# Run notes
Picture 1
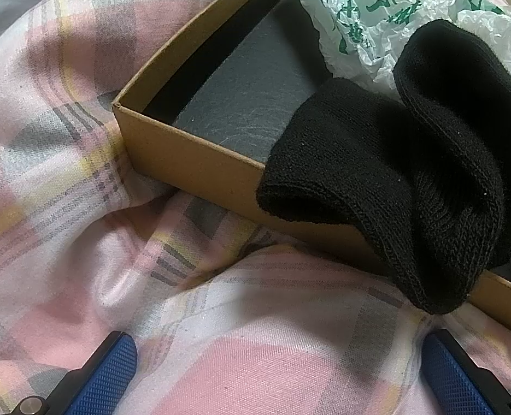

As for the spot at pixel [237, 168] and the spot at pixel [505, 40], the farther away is the spot at pixel [505, 40].
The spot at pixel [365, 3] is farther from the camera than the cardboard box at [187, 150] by 4.6 centimetres.
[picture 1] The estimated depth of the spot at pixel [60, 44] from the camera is 10.0 centimetres.
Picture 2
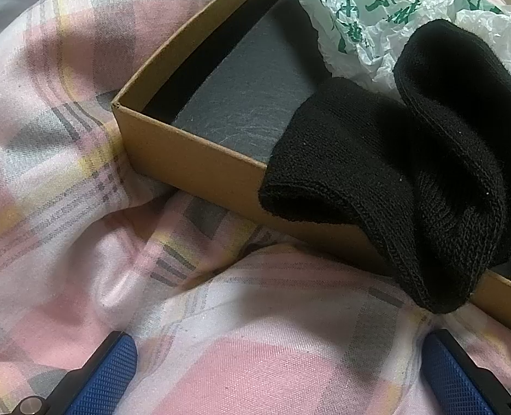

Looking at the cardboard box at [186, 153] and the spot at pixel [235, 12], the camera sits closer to the cardboard box at [186, 153].
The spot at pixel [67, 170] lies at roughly 10.0 centimetres from the camera.
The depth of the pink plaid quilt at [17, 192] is 8.8 centimetres.
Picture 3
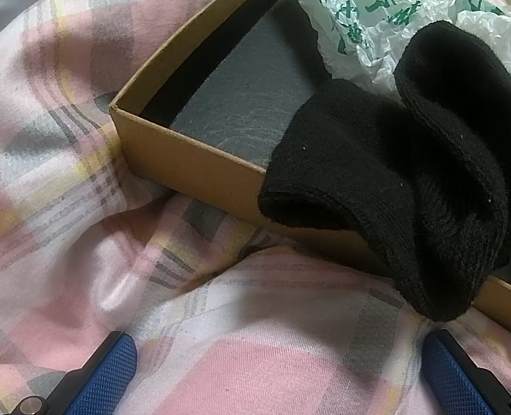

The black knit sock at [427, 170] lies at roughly 7.9 centimetres from the camera.
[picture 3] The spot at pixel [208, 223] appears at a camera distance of 12.4 centimetres.
